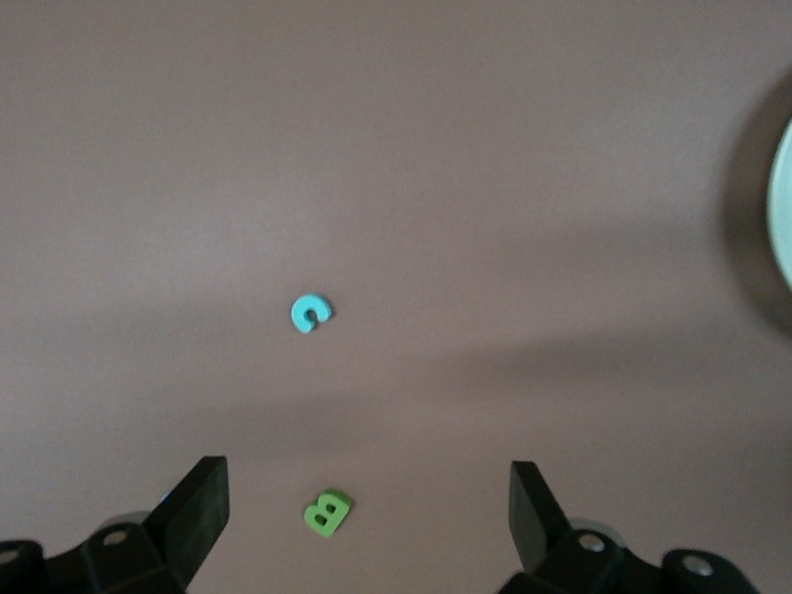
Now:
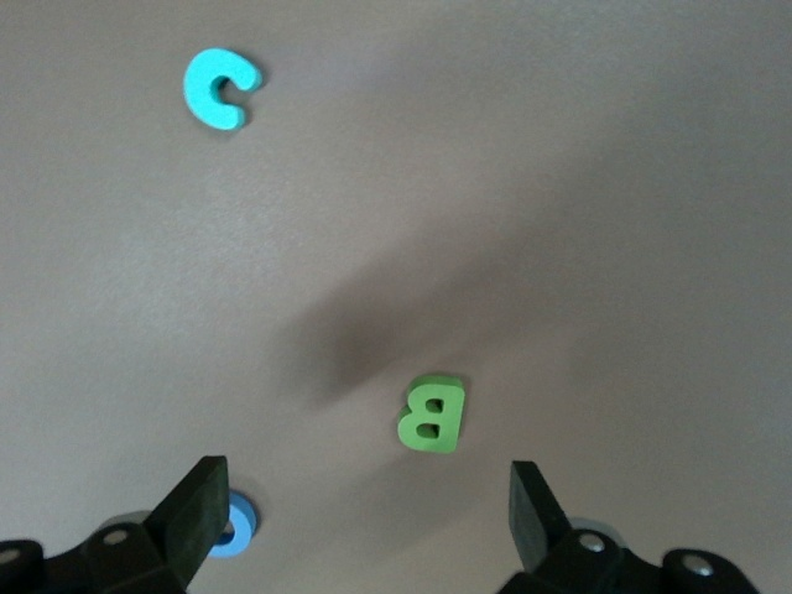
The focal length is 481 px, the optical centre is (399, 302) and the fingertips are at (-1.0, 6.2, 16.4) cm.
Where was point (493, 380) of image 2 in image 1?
[368, 511]
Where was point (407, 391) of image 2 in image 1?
[320, 493]
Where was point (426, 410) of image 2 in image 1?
[325, 508]
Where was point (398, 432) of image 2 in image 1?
[305, 512]
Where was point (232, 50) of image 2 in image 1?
[320, 297]
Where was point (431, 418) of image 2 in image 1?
[325, 514]
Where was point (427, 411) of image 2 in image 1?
[325, 509]
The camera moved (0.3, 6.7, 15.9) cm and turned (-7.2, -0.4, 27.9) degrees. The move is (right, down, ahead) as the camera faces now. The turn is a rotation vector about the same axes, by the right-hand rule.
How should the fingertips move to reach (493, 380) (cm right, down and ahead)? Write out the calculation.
Match in image 1: (368, 511)
Lens distortion: small
Without the rotation = (368, 511) rotated by (7.2, 0.4, -27.9) degrees = (455, 435)
Parallax in y = 435 - 380 = 55 px
Pixels from centre = 435 - 302 = 133 px
Depth = (focal length * move down - pixels from centre * move ahead) / parallax = (481 * 6.7 - 133 * 15.9) / 55 = (3222.7 - 2114.7) / 55 = 1108 / 55 = 20.1 cm
Right of the camera = (x - centre x) * depth / focal length = (493 - 399) * 20.1 / 481 = 3.9 cm
Down from the camera = (y - centre y) * depth / focal length = (380 - 302) * 20.1 / 481 = 3.3 cm
Offset = (right, down, depth) - fingertips = (3.9, 3.3, 20.1) - (-1.0, 6.2, 16.4) = (4.9, -2.9, 3.7) cm
Is that point where the fingertips would close? no
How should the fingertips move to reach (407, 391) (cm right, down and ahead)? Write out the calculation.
Match in image 1: (320, 493)
Lens distortion: small
Without the rotation = (320, 493) rotated by (7.2, 0.4, -27.9) degrees = (407, 441)
Parallax in y = 441 - 391 = 50 px
Pixels from centre = 441 - 302 = 139 px
Depth = (focal length * move down - pixels from centre * move ahead) / parallax = (481 * 6.7 - 139 * 15.9) / 50 = (3222.7 - 2210.1) / 50 = 1012.6 / 50 = 20.3 cm
Right of the camera = (x - centre x) * depth / focal length = (407 - 399) * 20.3 / 481 = 0.3 cm
Down from the camera = (y - centre y) * depth / focal length = (391 - 302) * 20.3 / 481 = 3.8 cm
Offset = (right, down, depth) - fingertips = (0.3, 3.8, 20.3) - (-1.0, 6.2, 16.4) = (1.3, -2.4, 3.9) cm
Is that point where the fingertips would close? no
